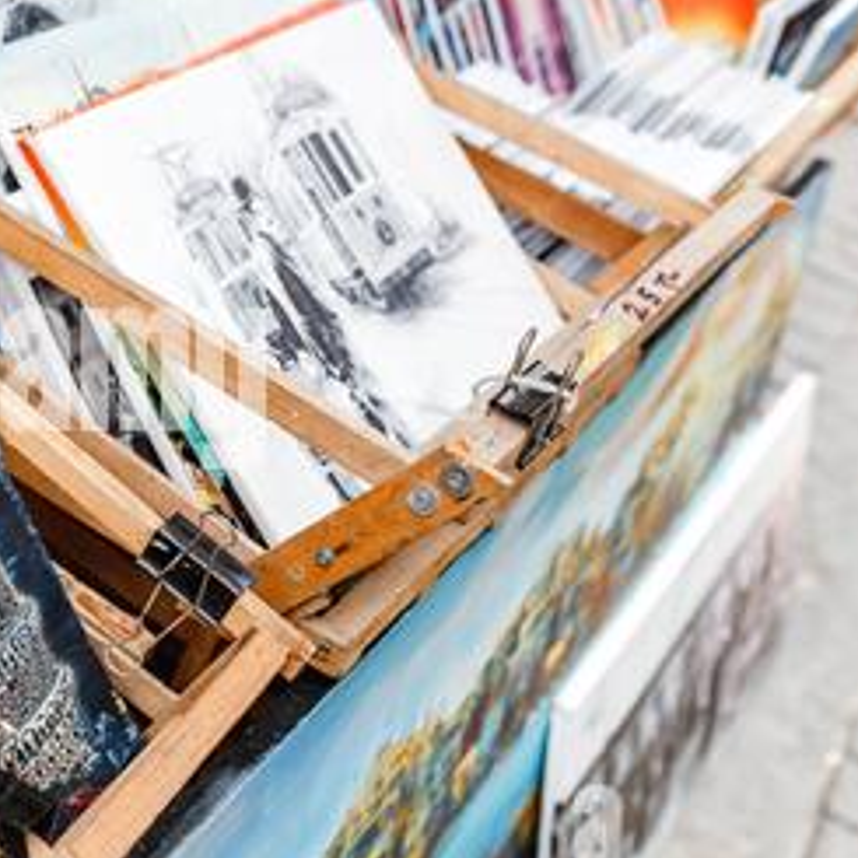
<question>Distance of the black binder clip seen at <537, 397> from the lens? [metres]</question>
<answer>0.958 metres</answer>
